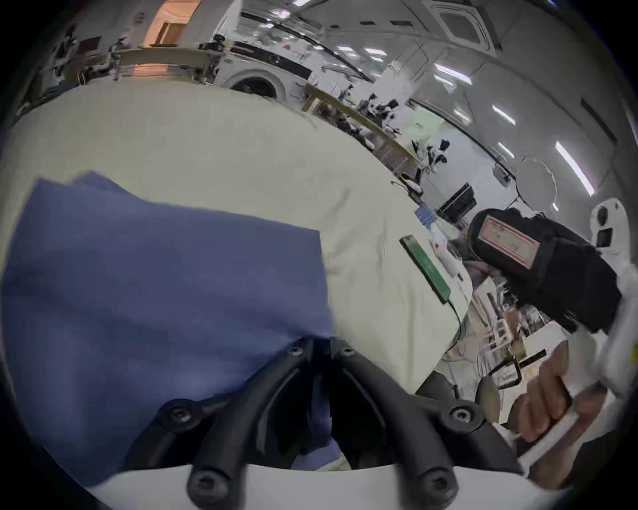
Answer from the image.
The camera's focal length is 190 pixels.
<question>How far is the surface at 420,136 beyond the surface at 372,176 as seen from the camera?</question>
<answer>315.9 cm</answer>
<question>Please determine how far apart the surface at 420,136 and the surface at 301,177 are.</question>
<answer>517.1 cm</answer>
<question>How far does the surface at 324,201 lie from the point of view of this shot?</question>
<answer>28.2 cm</answer>
<question>From the camera, how far is the surface at 301,177?</question>
<answer>28.9 cm</answer>
<question>Tell me the distance between the camera and the surface at 278,272.</question>
<answer>13.4 cm</answer>
